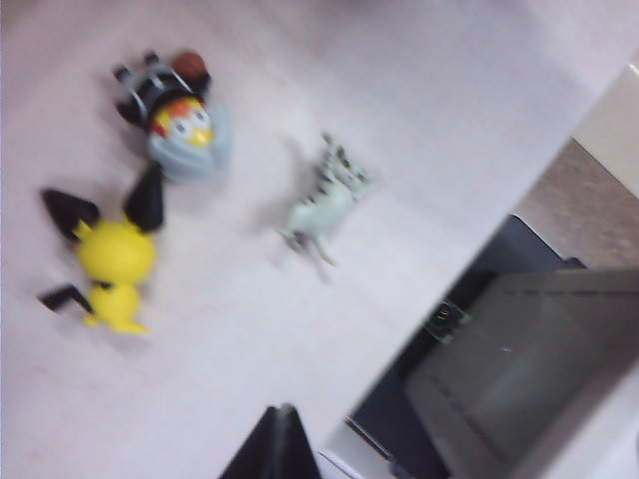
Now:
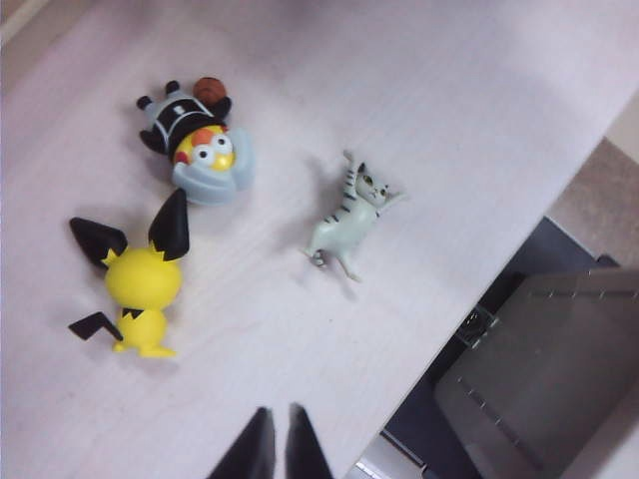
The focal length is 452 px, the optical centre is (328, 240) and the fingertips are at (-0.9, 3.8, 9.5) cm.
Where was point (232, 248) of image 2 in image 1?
[208, 226]
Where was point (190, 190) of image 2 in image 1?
[166, 164]
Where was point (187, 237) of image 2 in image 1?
[162, 212]
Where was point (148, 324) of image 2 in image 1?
[120, 299]
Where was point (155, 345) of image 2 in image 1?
[126, 321]
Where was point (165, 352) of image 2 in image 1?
[137, 328]
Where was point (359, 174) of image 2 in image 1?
[337, 158]
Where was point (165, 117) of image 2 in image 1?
[142, 89]
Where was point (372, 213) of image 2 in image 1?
[349, 197]
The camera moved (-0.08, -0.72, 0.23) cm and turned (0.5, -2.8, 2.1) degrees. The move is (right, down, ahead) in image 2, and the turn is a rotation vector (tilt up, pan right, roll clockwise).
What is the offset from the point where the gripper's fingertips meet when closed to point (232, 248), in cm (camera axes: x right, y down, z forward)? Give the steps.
Match in image 1: (208, 226)
Lens distortion: small
Corrected for the turn = (208, 226) rotated by (-0.5, 2.8, -2.1) degrees = (231, 234)
Parallax in y = 234 − 248 = -14 px
Pixels from centre = 234 − 240 = -6 px
Depth = (focal length × move down − pixels from centre × move ahead) ÷ parallax = (452 × (-0.72) − (-6) × 0.23) ÷ (-14) = (-325.44 − (-1.38)) ÷ (-14) = -324.06 ÷ (-14) = 23.1 cm
Right of the camera = (x − centre x) × depth ÷ focal length = (232 − 328) × 23.1 ÷ 452 = -4.9 cm
Down from the camera = (y − centre y) × depth ÷ focal length = (248 − 240) × 23.1 ÷ 452 = 0.4 cm
From the fingertips = (right, down, depth) − fingertips = (-4.9, 0.4, 23.1) − (-0.9, 3.8, 9.5) = (-4.0, -3.4, 13.6) cm
Between the fingers? no
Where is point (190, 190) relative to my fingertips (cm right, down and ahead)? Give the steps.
Match in image 1: (166, 164)
Lens distortion: small
Corrected for the turn = (166, 164) rotated by (-0.5, 2.8, -2.1) degrees = (188, 175)
Parallax in y = 175 − 190 = -15 px
Pixels from centre = 175 − 240 = -65 px
Depth = (focal length × move down − pixels from centre × move ahead) ÷ parallax = (452 × (-0.72) − (-65) × 0.23) ÷ (-15) = (-325.44 − (-14.95)) ÷ (-15) = -310.49 ÷ (-15) = 20.7 cm
Right of the camera = (x − centre x) × depth ÷ focal length = (190 − 328) × 20.7 ÷ 452 = -6.3 cm
Down from the camera = (y − centre y) × depth ÷ focal length = (190 − 240) × 20.7 ÷ 452 = -2.3 cm
From the fingertips = (right, down, depth) − fingertips = (-6.3, -2.3, 20.7) − (-0.9, 3.8, 9.5) = (-5.4, -6.1, 11.2) cm
Between the fingers? no
